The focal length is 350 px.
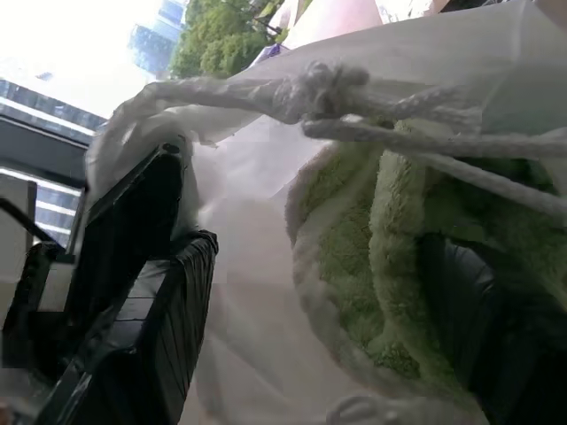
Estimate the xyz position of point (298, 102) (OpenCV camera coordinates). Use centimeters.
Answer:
(0.5, -2.6, 8.1)

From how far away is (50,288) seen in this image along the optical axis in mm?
96

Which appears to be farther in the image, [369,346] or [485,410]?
[369,346]

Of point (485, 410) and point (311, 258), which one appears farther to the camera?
point (311, 258)

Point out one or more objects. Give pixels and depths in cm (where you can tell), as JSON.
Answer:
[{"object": "knotted cord", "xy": [327, 88]}, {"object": "light-green towel", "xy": [345, 249], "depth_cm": 10.6}]

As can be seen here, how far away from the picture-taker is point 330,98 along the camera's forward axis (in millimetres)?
77

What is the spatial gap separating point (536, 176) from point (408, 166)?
0.103 ft

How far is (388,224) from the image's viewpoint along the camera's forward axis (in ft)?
0.28

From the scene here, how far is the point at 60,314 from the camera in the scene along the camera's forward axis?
3.63 inches

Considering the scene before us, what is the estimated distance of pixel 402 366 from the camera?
0.291 ft

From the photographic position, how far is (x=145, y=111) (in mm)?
98

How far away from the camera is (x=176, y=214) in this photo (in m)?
0.10

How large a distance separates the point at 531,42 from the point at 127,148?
12.5 centimetres

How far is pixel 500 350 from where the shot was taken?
0.205ft

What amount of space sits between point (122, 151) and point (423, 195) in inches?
3.19

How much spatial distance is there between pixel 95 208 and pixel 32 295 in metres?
0.03

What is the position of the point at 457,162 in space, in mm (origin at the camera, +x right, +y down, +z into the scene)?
(40, -12, 78)
